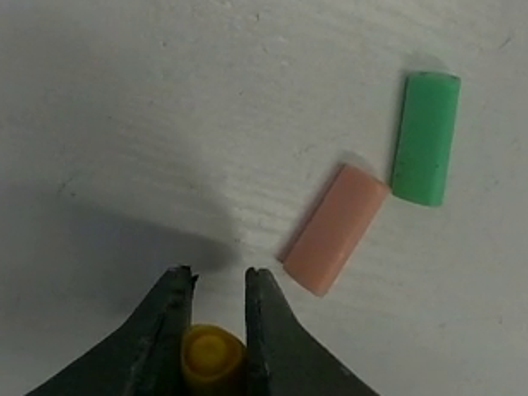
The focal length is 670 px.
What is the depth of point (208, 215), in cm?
15.3
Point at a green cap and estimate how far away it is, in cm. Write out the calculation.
Position in the image: (429, 114)
Opposite edges: (415, 203), (435, 73)
Apparent size = √((435 - 415)² + (203 - 73)²) = 132 px
True size ≈ 3.1 cm
Distance from the camera = focal length · true size / apparent size = 670 · 3.1 / 132 = 15.7 cm
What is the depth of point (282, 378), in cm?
8.8
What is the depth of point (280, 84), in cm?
14.9
